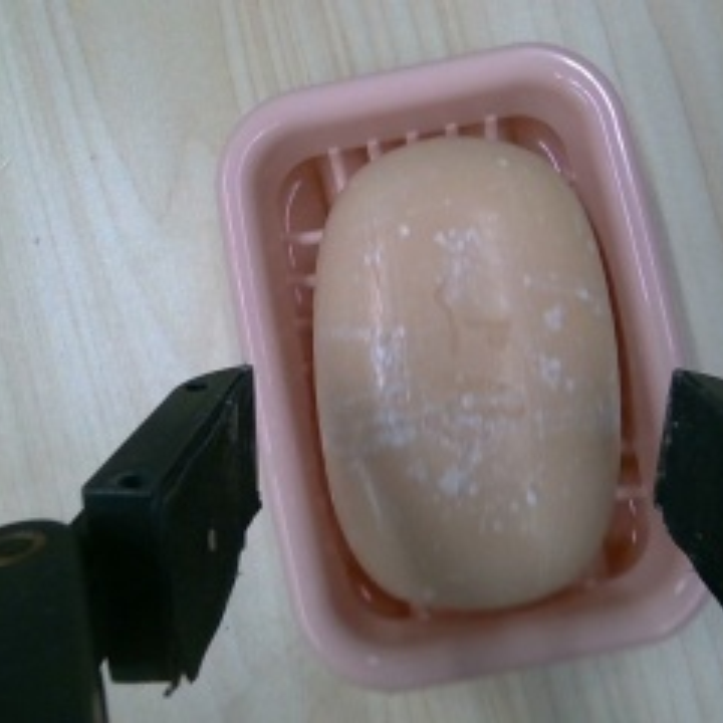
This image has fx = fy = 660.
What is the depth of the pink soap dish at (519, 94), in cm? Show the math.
Physical span ~ 12.1 cm
Edges: (405, 70), (519, 665)
Span in pixels = sqrt((519 - 405)**2 + (665 - 70)**2) = 606 px
Distance from the camera = focal length * physical span / span in pixels = 660 * 12.1 / 606 = 13.2 cm
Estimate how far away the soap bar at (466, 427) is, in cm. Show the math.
Physical span ~ 8.9 cm
Edges: (466, 140), (466, 607)
Span in pixels = 607 - 140 = 467 px
Distance from the camera = focal length * physical span / span in pixels = 660 * 8.9 / 467 = 12.6 cm
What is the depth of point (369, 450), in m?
0.120
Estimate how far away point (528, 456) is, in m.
0.117
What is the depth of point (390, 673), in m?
0.126
